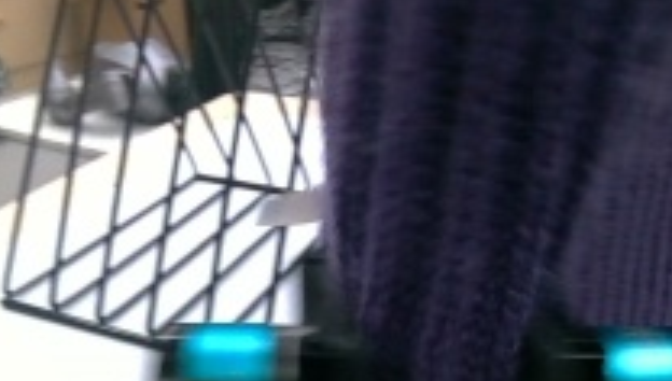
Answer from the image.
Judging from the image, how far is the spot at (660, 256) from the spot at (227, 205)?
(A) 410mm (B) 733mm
(A)

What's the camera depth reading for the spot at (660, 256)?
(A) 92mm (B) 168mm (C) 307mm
(A)

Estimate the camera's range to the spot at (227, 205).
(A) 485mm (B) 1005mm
(A)

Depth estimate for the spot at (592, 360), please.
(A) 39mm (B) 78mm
(B)

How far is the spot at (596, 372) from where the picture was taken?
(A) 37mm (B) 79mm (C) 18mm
(B)

